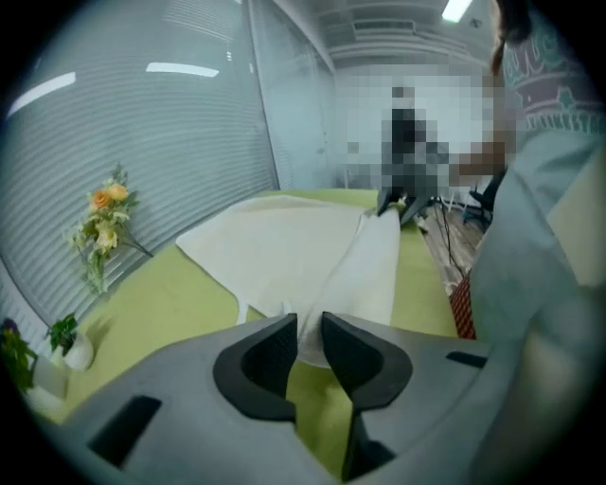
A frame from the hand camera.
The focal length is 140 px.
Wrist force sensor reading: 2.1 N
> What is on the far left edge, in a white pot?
A small green plant
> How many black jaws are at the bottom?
Two
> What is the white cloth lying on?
A yellow-green table
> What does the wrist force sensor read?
The wrist force sensor reads 2.1 N.
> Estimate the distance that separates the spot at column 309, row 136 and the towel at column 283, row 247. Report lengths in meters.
1.279 m
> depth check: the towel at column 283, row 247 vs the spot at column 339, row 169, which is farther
The spot at column 339, row 169
